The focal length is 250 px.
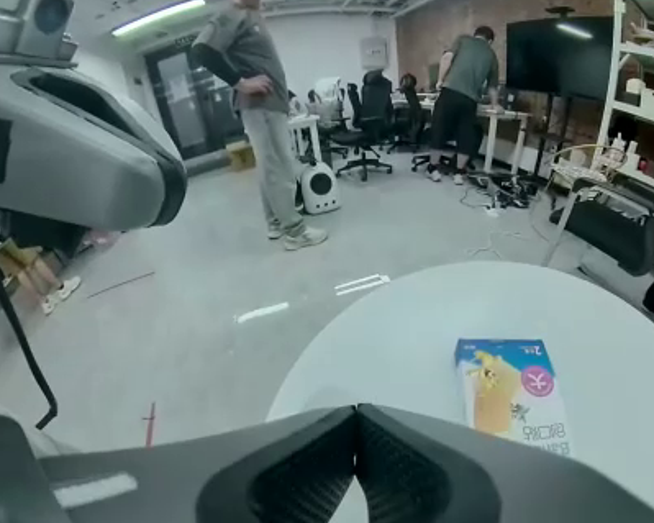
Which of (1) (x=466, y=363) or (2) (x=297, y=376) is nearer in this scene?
(1) (x=466, y=363)

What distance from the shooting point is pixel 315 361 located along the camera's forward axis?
243 millimetres

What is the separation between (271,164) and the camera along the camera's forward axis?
1.357 m

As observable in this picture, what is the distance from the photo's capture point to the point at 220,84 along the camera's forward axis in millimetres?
4126

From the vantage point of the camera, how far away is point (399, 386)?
0.206 meters

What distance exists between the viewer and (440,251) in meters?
1.401

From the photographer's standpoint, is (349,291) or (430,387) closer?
(430,387)

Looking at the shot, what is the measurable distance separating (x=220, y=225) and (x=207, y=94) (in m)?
3.712

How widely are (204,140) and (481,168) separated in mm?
4924

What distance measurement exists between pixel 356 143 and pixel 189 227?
6.185 ft

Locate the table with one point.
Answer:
(625, 350)

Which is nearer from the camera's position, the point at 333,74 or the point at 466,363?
the point at 466,363

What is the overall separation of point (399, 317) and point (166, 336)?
137.5 cm

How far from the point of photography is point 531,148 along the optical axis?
210.1cm

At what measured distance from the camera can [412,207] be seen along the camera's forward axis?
1918 mm

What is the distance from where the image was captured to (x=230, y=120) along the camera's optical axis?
4.529m

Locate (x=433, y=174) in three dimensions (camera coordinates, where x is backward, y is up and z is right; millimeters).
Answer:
(-2340, 909, 1059)

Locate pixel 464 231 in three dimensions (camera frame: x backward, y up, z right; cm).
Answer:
(-153.5, 21.9, 92.9)
